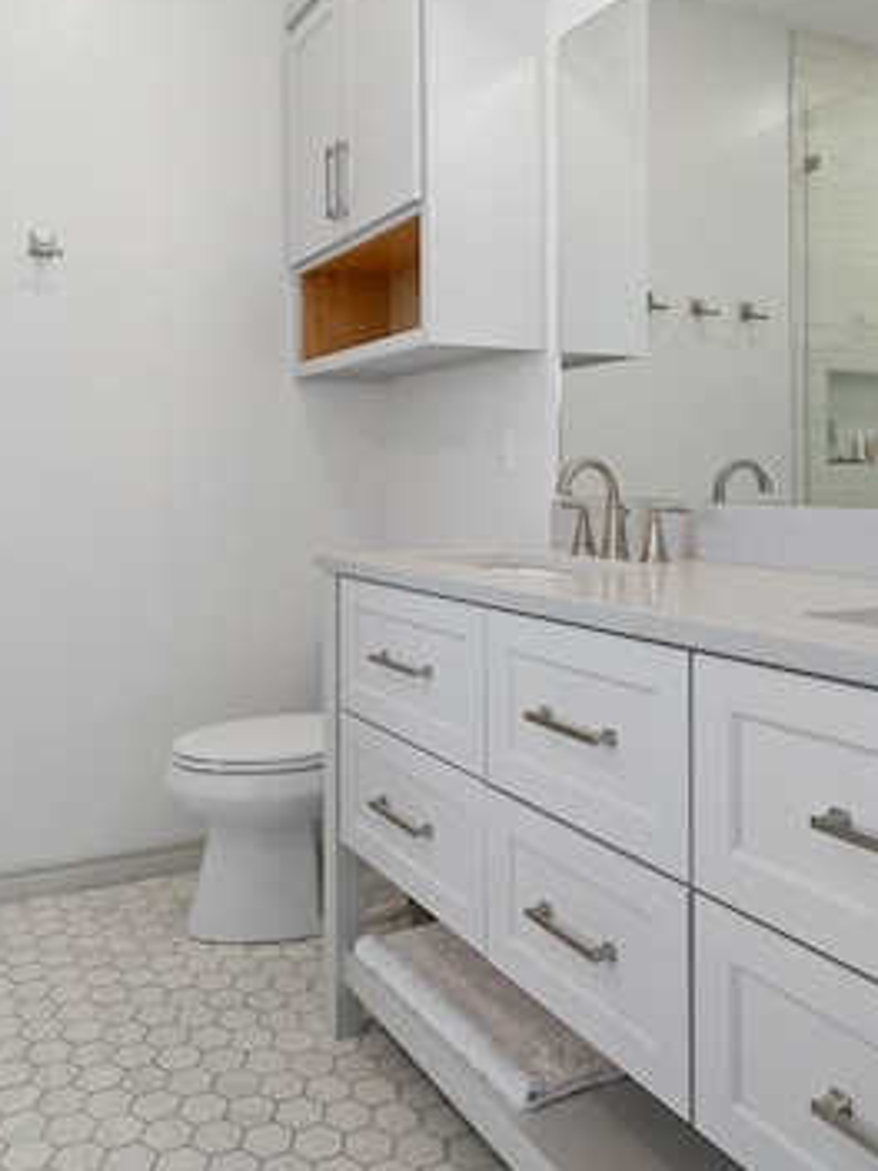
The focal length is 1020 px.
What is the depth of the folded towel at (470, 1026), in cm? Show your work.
Edges: (377, 933), (574, 1093)
True size ≈ 36.4 cm
Size in pixels = √((574 − 377)² + (1093 − 933)²) = 254 px
Distance = focal length × true size / size in pixels = 1020 × 36.4 / 254 = 146.2 cm
